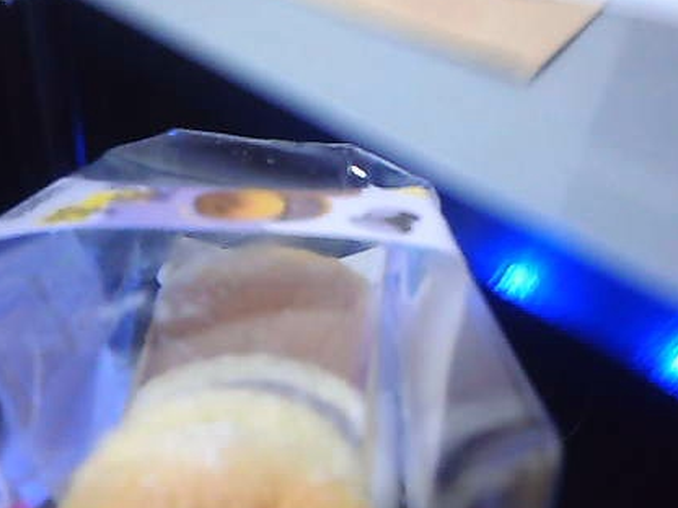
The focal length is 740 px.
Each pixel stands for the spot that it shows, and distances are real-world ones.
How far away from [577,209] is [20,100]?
0.222m

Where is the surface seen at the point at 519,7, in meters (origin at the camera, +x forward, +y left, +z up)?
(0.290, -0.071, 0.097)

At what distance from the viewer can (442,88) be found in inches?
9.27

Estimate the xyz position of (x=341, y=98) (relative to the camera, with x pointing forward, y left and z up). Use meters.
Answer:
(0.224, -0.001, 0.048)

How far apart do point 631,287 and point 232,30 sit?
0.502 feet

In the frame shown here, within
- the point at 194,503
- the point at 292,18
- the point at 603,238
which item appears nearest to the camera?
the point at 194,503

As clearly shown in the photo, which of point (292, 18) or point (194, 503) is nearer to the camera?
point (194, 503)

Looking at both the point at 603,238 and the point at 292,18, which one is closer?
the point at 603,238

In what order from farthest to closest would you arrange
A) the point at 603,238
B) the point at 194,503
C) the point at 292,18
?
1. the point at 292,18
2. the point at 603,238
3. the point at 194,503

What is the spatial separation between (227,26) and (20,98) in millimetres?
102

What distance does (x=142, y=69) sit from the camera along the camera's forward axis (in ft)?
0.858

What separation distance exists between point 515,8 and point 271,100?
12.0 cm

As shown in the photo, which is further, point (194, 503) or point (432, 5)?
point (432, 5)

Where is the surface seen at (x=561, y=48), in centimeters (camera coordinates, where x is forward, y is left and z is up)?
(26.7, -8.0, 7.4)

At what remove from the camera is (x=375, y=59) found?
246 mm

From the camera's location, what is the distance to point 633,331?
0.185 metres

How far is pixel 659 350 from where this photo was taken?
183mm

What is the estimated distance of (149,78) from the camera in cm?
26.3

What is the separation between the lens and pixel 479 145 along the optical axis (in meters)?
0.213

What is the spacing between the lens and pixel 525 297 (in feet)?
0.658

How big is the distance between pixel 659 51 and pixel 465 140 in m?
0.111

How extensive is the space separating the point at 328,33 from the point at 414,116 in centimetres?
5.7

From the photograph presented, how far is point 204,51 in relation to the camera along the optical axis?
0.778 ft
